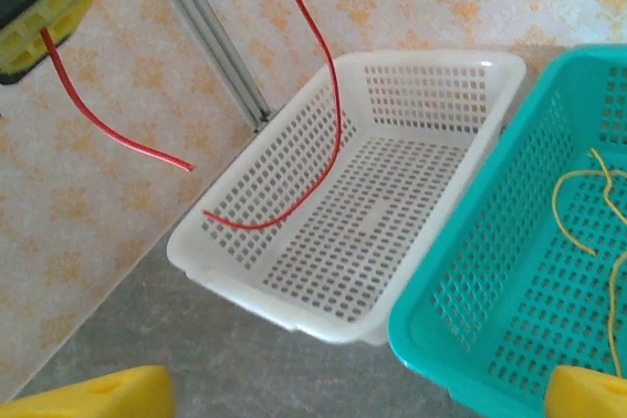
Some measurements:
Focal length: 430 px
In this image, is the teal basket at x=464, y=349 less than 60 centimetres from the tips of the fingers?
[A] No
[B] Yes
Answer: B
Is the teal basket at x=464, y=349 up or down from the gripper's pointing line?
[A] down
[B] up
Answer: A
